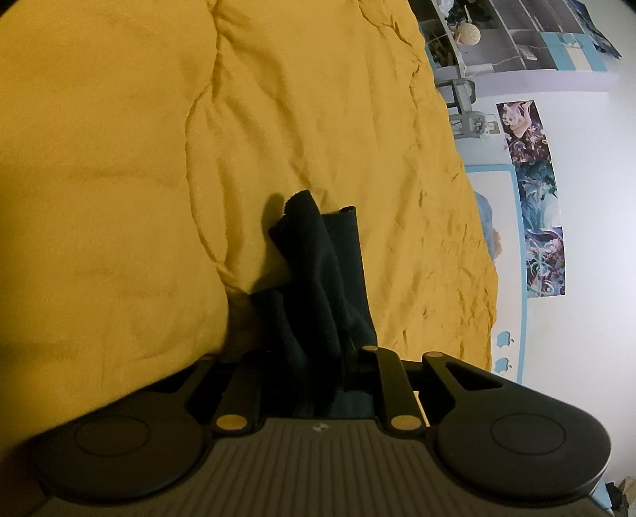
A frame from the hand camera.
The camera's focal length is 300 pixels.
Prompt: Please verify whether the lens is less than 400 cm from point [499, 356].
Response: yep

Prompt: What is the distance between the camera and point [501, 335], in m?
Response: about 1.578 m

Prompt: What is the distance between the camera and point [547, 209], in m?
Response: about 1.432 m

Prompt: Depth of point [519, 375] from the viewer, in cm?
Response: about 151.1 cm

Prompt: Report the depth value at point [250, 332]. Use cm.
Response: about 13.3 cm

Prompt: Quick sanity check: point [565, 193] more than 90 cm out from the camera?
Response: yep

